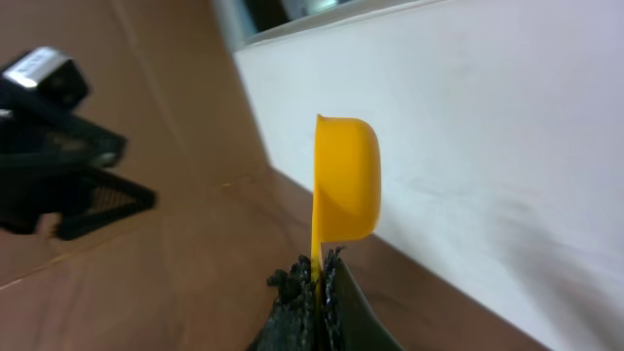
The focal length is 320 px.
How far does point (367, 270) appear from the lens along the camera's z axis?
497mm

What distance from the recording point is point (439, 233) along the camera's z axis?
16.13 inches

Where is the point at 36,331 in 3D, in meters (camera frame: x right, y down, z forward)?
(-0.493, 0.287, 0.568)

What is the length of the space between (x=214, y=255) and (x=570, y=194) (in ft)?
1.90

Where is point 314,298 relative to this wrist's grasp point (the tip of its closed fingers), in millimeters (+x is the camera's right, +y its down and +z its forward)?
(1, -5, -19)

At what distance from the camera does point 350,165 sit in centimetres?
9.8

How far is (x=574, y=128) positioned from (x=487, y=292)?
227 mm

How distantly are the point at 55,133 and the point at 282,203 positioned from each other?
0.58 meters

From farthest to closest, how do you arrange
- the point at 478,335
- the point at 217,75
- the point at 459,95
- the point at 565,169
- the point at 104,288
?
1. the point at 217,75
2. the point at 104,288
3. the point at 478,335
4. the point at 459,95
5. the point at 565,169

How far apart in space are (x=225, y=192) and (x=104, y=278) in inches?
13.87

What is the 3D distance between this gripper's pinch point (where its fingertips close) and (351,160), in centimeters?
4.1

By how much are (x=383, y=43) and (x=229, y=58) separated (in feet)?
1.99

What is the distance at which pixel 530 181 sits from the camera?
0.27 m

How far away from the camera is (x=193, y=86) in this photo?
33.03 inches

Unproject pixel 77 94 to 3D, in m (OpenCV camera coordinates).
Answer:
(-0.197, -0.068, 0.266)

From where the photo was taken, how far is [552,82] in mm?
229

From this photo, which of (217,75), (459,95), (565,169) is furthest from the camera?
(217,75)

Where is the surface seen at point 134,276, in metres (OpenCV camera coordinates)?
(-0.359, 0.211, 0.645)

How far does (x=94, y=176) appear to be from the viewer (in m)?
0.26

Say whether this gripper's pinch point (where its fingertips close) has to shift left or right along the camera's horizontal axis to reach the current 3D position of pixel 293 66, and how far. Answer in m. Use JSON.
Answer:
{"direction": "left", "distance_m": 0.028}

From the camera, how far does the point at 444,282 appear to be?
0.44m

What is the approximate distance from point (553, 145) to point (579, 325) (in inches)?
6.87

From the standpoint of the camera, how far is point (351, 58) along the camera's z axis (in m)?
0.43

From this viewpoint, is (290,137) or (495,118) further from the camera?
(290,137)

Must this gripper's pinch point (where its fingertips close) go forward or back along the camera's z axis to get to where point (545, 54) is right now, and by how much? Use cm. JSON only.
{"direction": "forward", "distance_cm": 13.1}

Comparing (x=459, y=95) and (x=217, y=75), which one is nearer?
(x=459, y=95)
